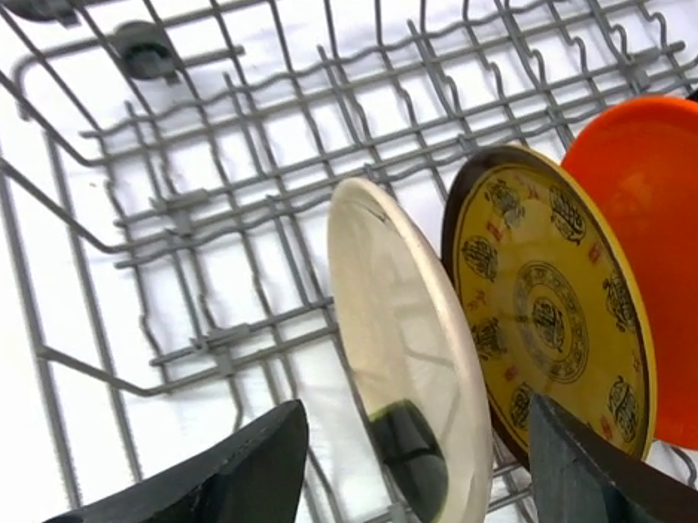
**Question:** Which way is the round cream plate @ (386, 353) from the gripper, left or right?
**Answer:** left

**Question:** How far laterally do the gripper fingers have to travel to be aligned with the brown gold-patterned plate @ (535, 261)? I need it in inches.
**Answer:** 1.9 right

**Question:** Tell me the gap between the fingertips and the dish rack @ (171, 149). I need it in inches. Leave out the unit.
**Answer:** 10.6

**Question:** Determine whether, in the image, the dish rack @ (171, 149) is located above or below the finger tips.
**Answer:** above

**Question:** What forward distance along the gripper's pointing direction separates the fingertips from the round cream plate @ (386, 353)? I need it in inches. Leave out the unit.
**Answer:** 3.2

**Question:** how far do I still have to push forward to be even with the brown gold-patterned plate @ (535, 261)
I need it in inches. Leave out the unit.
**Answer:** 4.1

